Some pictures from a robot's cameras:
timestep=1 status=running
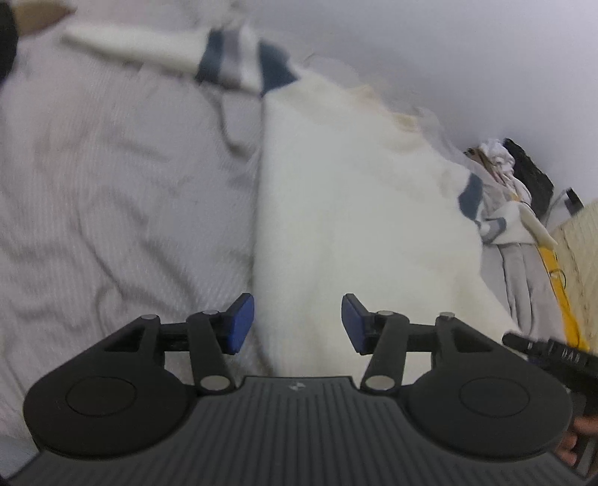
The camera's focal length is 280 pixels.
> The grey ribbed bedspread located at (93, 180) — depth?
23.7cm.
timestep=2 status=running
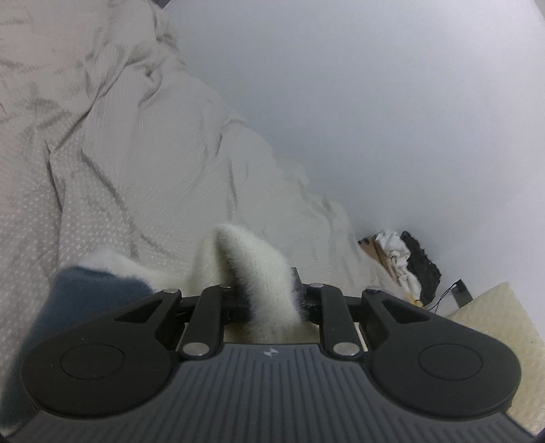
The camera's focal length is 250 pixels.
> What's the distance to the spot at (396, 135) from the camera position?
104.9cm.
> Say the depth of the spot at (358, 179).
117.9cm.
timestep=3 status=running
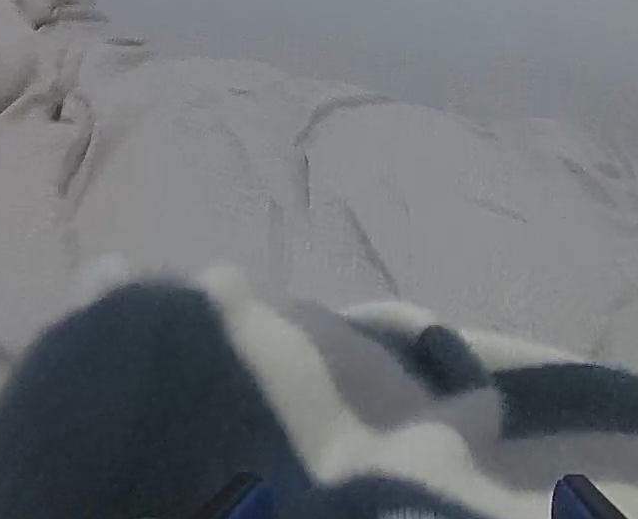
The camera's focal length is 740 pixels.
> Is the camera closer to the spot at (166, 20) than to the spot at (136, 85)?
No.
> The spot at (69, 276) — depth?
37.9cm.
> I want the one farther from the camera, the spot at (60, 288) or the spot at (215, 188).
The spot at (215, 188).
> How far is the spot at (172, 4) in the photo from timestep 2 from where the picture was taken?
93.1cm.
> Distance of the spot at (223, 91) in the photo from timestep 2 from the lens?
110.9cm.
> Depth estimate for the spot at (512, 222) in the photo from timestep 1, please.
65.5cm.
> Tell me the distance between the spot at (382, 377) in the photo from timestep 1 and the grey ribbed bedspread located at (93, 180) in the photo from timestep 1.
31.6cm.
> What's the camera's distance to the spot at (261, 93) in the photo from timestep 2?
108.8cm.
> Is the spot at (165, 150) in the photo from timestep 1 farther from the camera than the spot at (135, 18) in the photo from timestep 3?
No.
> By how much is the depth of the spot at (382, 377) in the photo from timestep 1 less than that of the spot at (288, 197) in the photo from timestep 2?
53.6cm.
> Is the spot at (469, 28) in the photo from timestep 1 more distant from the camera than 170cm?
No.
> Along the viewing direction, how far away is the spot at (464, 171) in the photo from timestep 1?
64.9cm.
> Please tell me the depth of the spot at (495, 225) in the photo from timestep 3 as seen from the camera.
56.9cm.
